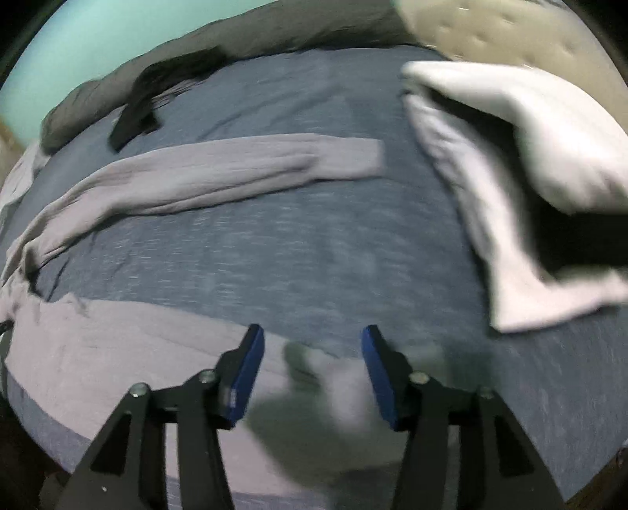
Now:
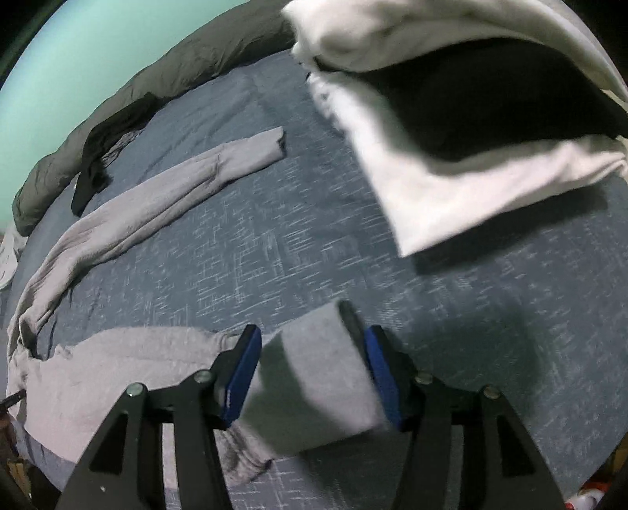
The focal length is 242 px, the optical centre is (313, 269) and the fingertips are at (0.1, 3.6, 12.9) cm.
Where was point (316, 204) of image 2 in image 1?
[413, 242]
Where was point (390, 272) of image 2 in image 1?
[469, 329]
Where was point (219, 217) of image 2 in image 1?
[307, 217]
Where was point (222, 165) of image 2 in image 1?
[315, 160]
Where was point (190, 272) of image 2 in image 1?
[271, 270]
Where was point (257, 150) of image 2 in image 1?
[355, 157]
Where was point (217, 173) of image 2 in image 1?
[310, 166]
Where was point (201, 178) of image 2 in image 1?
[291, 165]
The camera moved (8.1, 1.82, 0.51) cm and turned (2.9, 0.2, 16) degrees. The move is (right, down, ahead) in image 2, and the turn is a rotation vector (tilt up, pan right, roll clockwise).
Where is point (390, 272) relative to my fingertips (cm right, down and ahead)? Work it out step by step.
Same point in image 1: (469, 329)
Lens distortion: too large to triangulate
Depth ≈ 15.7 cm
Right of the camera ≈ 5.2 cm
Down from the camera ≈ 0.2 cm
Offset = (right, down, depth) - fingertips = (5.2, 0.2, 15.7) - (0.1, 3.6, 12.9) = (5.1, -3.4, 2.8) cm
Between the fingers? no
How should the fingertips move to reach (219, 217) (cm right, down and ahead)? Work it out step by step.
Same point in image 1: (307, 217)
Lens distortion: too large to triangulate
Depth ≈ 23.8 cm
Right of the camera ≈ -9.9 cm
Down from the camera ≈ -5.5 cm
Offset = (right, down, depth) - fingertips = (-9.9, -5.5, 23.8) - (0.1, 3.6, 12.9) = (-10.0, -9.1, 10.9) cm
Between the fingers? no
